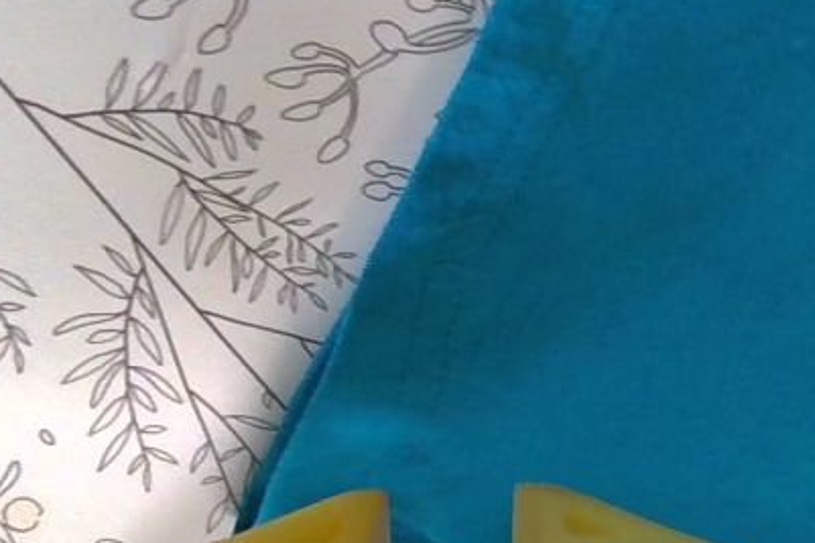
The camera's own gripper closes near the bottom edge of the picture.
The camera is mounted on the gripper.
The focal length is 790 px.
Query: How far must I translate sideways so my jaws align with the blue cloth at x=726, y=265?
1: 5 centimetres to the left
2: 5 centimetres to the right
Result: 2
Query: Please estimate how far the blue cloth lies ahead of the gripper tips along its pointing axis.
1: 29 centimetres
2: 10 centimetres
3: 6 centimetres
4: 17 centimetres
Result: 3
